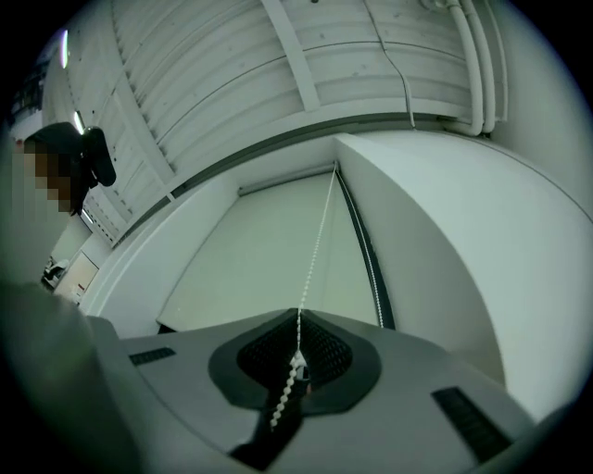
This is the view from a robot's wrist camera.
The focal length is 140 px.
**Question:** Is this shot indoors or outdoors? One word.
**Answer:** Indoors

**Question:** Depth of the roller blind @ (270, 249) from the viewer? (Unit: inches)
**Answer:** 19.8 in

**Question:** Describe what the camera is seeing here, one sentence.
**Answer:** A fisheye view looking up at a white roller blind in a recess, with a beaded chain running down to a grey and black gripper, a corrugated white ceiling above and a person with a pixelated face at the left.

**Question:** Estimate the distance from the camera to the spot at (384, 132). (Unit: inches)
**Answer:** 31.4 in

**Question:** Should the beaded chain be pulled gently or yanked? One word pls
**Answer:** Gently

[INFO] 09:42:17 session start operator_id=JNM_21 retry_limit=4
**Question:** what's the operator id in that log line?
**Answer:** JNM_21

